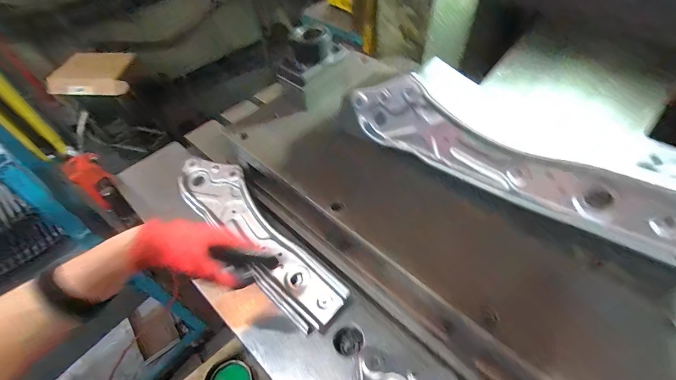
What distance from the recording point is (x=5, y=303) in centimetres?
30.8

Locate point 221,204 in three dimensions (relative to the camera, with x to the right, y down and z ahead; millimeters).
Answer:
(-228, 27, 619)

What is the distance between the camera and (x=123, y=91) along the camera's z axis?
5.718 ft

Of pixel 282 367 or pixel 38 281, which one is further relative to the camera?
pixel 282 367

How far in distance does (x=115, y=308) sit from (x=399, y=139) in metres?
1.02

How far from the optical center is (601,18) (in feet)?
3.19

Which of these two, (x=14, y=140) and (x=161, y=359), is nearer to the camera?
(x=14, y=140)

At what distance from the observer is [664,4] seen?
2.860 ft

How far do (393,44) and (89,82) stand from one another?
1.60m

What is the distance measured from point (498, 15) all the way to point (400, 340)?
43.50 inches

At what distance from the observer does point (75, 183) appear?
66.4cm

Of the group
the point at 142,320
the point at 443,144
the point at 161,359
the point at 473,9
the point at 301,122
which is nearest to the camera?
the point at 443,144

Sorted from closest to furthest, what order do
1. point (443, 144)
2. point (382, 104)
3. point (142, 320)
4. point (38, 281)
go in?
point (38, 281) → point (443, 144) → point (382, 104) → point (142, 320)

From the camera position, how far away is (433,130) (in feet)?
1.52

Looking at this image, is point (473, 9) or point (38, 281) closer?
point (38, 281)

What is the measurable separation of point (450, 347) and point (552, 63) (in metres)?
1.08

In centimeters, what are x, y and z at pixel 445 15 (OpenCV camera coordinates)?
(31.0, -50.1, 90.7)

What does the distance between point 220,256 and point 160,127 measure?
7.149 ft

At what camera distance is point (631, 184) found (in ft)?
1.08

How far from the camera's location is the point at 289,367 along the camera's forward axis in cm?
47.9

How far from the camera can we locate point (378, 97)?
50.4cm

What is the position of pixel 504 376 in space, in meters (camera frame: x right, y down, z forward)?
(0.222, 0.248, 0.420)
